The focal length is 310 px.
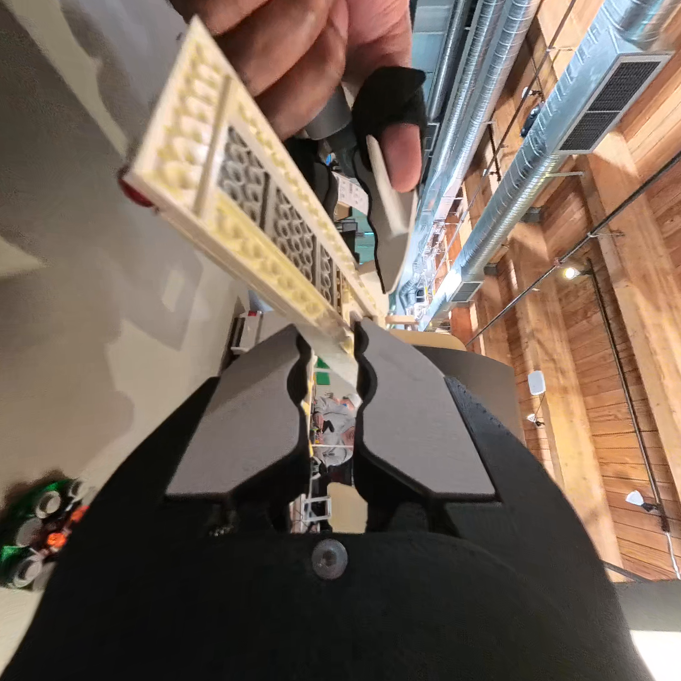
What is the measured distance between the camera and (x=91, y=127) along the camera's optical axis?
0.125 m

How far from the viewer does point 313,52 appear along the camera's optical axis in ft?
0.401

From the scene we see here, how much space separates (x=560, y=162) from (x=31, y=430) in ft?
12.138

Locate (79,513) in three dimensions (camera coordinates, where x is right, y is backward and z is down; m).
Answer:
(-0.093, -0.108, 0.061)

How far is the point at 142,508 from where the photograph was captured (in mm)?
60

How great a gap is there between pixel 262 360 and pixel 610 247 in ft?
11.176

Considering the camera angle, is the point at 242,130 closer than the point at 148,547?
No

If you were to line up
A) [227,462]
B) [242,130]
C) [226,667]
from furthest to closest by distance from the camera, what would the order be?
[242,130] > [227,462] > [226,667]

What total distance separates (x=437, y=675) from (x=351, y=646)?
1.1cm

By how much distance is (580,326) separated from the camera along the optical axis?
3435 millimetres

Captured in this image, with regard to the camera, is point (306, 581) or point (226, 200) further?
point (226, 200)

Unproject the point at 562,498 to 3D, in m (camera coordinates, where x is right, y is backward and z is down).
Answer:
(0.044, -0.063, 0.032)

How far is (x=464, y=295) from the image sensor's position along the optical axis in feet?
15.896

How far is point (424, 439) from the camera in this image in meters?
0.075

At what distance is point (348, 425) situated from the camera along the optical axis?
2.538 m

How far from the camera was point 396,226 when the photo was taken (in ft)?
0.526

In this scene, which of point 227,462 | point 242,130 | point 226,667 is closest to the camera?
point 226,667

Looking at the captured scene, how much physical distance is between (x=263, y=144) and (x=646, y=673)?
14.2cm

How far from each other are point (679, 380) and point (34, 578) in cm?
315.1

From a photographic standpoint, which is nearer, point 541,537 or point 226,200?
point 541,537

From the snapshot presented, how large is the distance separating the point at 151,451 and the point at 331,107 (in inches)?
6.67

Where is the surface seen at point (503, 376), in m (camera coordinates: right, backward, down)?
(0.392, -0.758, 0.089)

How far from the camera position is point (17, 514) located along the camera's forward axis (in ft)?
0.311
